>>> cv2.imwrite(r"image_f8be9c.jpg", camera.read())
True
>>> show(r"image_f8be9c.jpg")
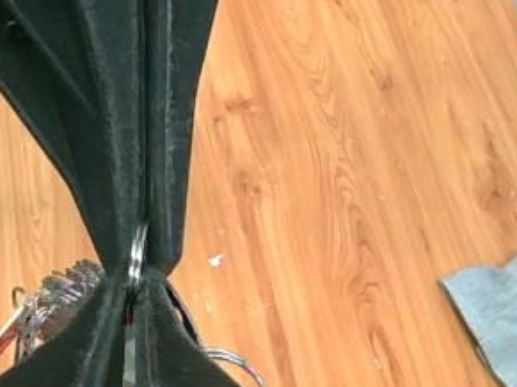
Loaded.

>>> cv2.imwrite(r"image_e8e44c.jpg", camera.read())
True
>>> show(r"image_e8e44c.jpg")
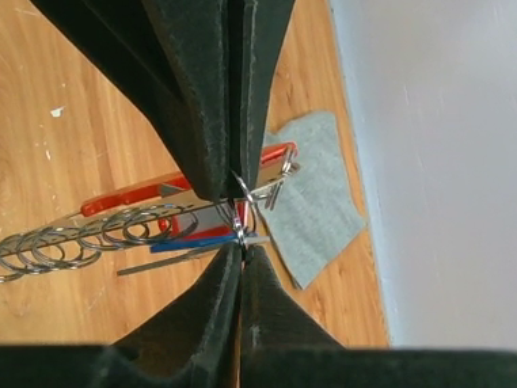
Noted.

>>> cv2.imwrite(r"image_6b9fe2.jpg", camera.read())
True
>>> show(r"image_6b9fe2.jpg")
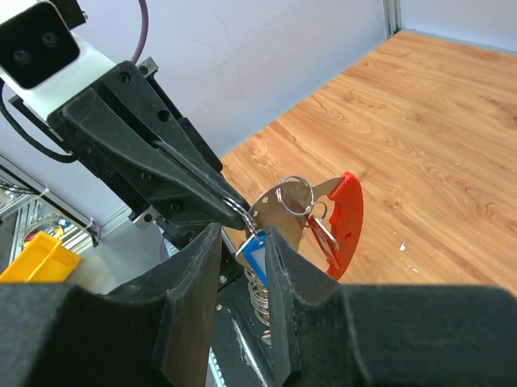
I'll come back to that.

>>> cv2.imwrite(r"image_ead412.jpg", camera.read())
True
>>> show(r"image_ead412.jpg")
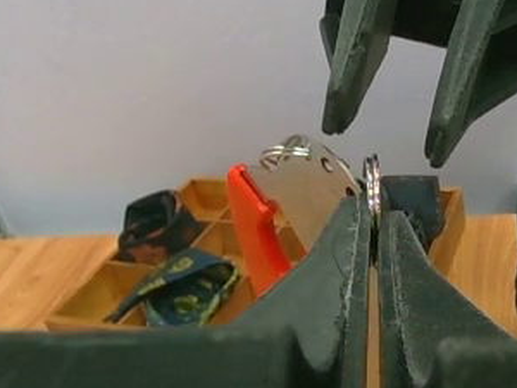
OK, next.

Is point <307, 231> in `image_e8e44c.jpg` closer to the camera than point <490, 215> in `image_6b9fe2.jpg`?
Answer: No.
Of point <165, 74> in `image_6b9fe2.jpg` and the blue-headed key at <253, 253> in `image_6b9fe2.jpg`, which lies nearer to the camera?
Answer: The blue-headed key at <253, 253> in `image_6b9fe2.jpg`.
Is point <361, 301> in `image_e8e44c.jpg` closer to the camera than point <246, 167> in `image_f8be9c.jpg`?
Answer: No.
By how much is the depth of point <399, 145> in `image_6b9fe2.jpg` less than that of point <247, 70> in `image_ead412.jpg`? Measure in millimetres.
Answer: 165 millimeters.
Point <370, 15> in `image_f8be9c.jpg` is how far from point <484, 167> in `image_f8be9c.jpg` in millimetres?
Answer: About 212 millimeters.
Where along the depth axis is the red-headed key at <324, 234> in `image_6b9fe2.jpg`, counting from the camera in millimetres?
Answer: About 185 millimeters.
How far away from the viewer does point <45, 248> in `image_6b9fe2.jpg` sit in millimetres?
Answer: About 787 millimeters.
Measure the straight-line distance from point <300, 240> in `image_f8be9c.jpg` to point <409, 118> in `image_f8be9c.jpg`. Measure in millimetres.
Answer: About 213 millimeters.
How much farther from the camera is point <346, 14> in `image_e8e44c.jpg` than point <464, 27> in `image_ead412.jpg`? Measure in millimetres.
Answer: 699 millimeters.
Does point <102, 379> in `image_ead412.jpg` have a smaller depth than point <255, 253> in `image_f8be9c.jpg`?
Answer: Yes.
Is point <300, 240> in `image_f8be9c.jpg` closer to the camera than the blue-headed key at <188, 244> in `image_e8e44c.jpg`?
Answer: No.
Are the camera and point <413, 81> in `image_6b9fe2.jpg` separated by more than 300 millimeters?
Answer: Yes.
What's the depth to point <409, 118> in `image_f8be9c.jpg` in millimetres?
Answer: About 751 millimeters.
